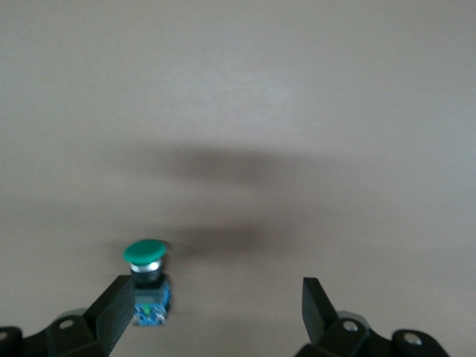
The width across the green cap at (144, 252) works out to 1.4 inches.
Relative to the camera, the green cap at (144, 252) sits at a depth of 10.6 inches.
